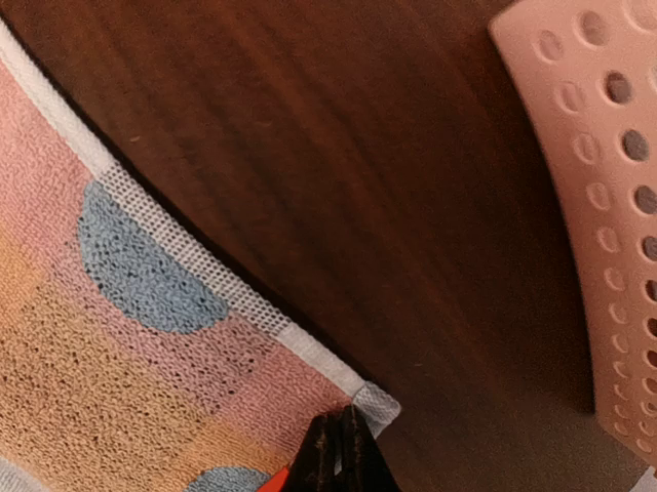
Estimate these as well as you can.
Camera-to-point (320,181) range? Roughly is fine.
Roughly 8 centimeters.
Camera-to-point (74,42) range? Roughly is fine.
Roughly 6 centimeters.
Camera-to-point (404,160) range? Roughly is fine.
Roughly 9 centimeters.
Camera-to-point (222,183) range? Roughly is fine.
Roughly 8 centimeters.
